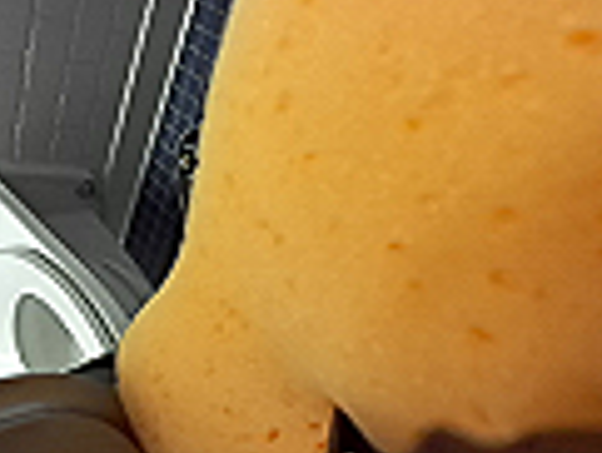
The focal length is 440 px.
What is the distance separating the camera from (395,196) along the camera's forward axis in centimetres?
6.3

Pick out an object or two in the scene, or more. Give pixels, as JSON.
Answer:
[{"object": "sponge", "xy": [455, 201]}]

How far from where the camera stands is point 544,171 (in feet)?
0.171

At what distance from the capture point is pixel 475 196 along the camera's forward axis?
0.188ft

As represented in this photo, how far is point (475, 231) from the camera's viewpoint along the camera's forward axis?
58 mm
